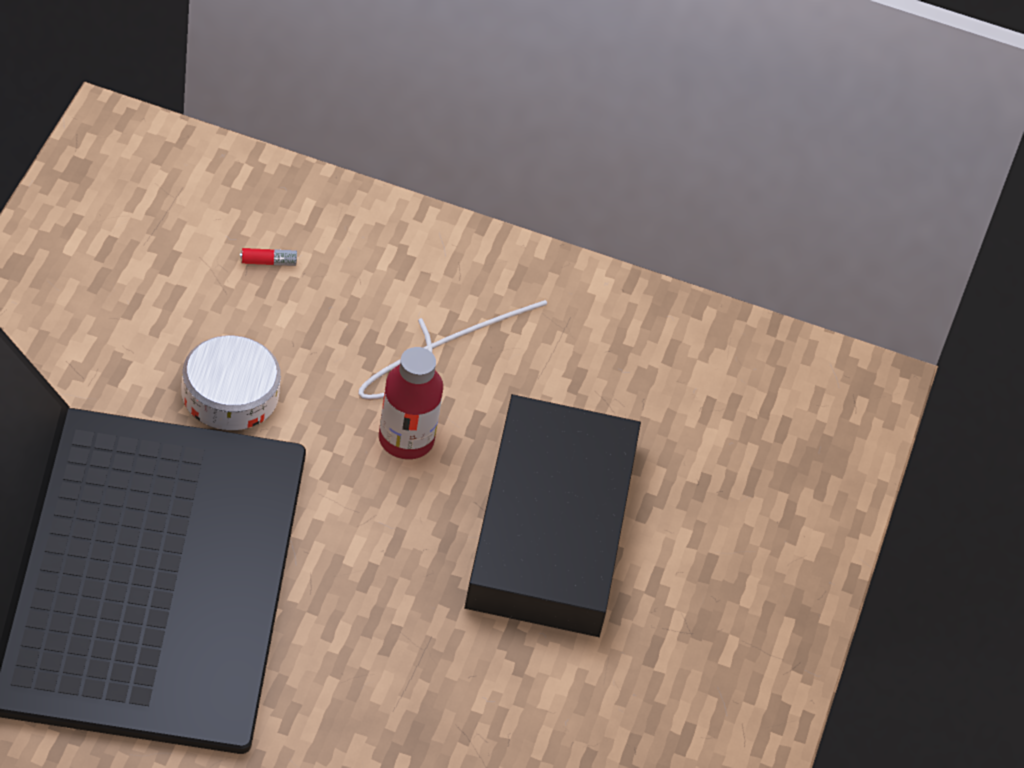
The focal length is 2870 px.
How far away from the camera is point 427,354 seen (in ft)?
7.99

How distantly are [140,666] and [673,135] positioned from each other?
0.93m

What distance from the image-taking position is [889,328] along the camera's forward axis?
120.53 inches

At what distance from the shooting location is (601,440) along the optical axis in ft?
8.16

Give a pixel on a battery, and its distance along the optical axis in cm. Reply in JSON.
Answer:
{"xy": [268, 257], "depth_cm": 260.5}

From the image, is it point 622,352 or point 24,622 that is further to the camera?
point 622,352

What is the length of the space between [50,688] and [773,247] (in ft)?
3.46

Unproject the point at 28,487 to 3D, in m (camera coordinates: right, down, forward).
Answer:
(-0.402, 0.086, 2.385)

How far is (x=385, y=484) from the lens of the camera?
2474 millimetres

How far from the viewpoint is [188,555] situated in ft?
7.83

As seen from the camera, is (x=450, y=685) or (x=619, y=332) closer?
(x=450, y=685)

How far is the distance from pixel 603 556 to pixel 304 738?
29.9 cm

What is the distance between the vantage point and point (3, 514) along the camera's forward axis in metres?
2.34

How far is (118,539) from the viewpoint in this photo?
7.832 feet

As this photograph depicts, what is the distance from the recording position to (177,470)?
2.44 metres

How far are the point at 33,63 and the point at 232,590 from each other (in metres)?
1.79

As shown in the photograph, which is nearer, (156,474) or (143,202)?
(156,474)

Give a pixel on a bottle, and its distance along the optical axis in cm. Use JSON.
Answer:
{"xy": [411, 405], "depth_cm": 243.7}

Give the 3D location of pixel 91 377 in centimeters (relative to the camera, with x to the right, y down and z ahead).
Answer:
(-36.8, -0.6, 250.8)
